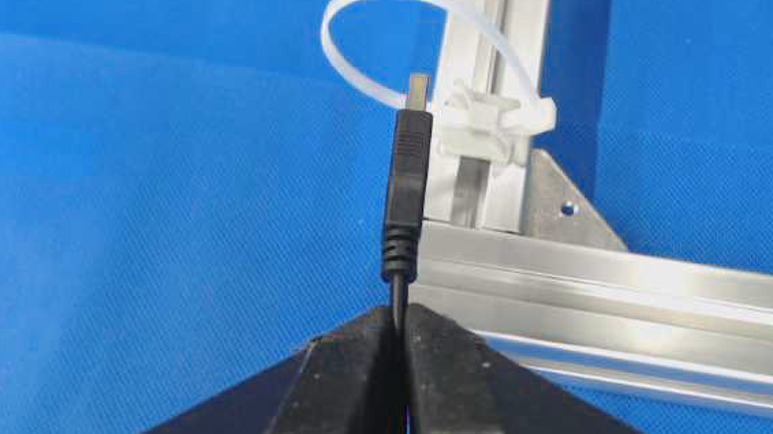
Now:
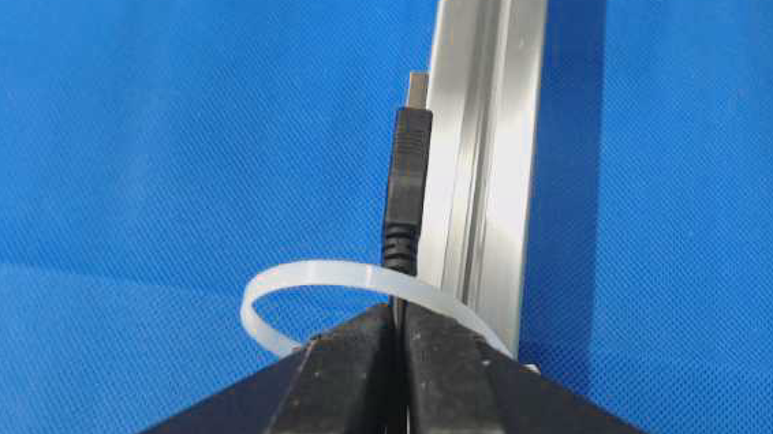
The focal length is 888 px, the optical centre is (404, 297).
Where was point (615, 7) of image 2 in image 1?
out of view
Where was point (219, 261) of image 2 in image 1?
[290, 52]
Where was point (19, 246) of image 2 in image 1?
[125, 36]
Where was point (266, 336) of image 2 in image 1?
[339, 61]
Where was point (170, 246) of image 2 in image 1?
[249, 40]
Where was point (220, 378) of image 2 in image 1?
[292, 141]
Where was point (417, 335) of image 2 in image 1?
on the gripper
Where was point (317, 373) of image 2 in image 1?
on the gripper
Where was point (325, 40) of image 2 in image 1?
out of view
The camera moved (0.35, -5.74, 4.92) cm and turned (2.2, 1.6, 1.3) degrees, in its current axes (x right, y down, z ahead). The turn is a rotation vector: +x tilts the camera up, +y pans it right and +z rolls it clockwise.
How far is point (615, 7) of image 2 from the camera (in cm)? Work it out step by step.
In image 1: out of view, so can't triangulate
Depth ≈ 28.3 cm
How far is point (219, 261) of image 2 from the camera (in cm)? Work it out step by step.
In image 1: (290, 52)
Lens distortion: small
With the camera's turn undone = (290, 52) rotated by (-2.2, -1.6, -1.3) degrees = (261, 90)
Shift in y = 90 - 261 = -171 px
Pixels from centre = 90 - 297 = -207 px
Depth = (focal length · move down - pixels from centre · move ahead) / shift = (888 · (-5.74) - (-207) · 4.92) / (-171) = (-5097.12 - (-1018.44)) / (-171) = -4078.68 / (-171) = 23.9 cm
